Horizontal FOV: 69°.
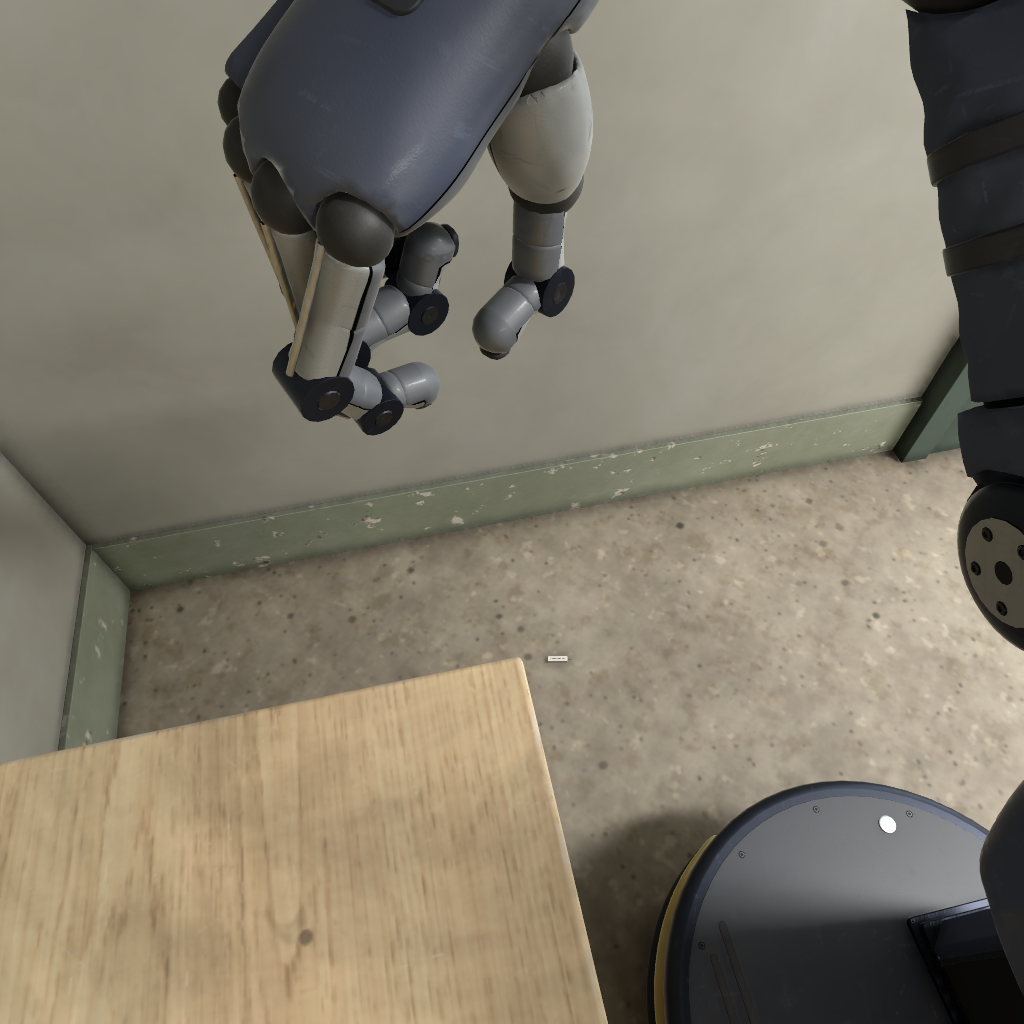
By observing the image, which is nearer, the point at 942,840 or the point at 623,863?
the point at 942,840

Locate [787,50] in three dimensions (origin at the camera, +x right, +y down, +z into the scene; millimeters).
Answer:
(329, -550, 884)

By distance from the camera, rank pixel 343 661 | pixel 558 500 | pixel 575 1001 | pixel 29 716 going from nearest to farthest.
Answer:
pixel 575 1001
pixel 29 716
pixel 343 661
pixel 558 500

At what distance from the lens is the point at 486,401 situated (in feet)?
4.15

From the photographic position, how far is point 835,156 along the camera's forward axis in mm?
1017

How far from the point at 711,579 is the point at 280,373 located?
1.36 meters

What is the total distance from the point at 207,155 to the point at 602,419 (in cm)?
77.0

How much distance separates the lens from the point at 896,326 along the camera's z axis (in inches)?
52.31

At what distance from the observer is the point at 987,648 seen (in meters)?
1.37

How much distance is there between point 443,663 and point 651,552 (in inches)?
18.65

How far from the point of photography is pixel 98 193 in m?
0.85

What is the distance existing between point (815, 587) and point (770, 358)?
460mm

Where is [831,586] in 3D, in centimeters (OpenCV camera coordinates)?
(62.6, 14.6, 145.3)

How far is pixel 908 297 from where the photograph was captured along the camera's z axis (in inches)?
50.17

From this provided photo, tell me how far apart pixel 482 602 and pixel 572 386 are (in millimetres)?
457

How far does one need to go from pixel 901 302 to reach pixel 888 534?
483mm

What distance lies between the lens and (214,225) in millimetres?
911

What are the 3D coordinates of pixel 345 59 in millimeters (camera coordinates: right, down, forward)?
(-35, -94, 155)

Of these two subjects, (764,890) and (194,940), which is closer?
(194,940)

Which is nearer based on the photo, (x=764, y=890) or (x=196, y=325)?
(x=764, y=890)

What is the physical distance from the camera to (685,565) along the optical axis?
58.51 inches

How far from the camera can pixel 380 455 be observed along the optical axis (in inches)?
51.95

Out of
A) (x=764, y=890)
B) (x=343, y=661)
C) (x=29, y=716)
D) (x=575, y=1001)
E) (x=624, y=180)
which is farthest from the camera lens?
(x=343, y=661)
